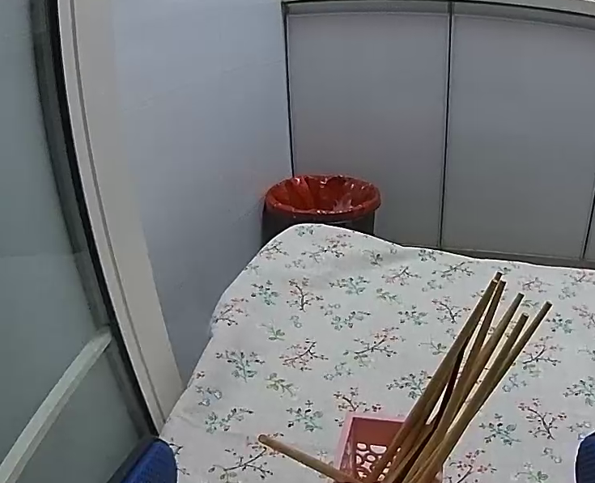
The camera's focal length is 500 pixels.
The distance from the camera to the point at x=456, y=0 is 40.4 inches.
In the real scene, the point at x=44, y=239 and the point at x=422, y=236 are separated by 42.4 inches, point to point.
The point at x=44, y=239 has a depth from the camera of 14.5 inches.
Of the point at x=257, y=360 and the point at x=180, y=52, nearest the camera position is the point at x=257, y=360.
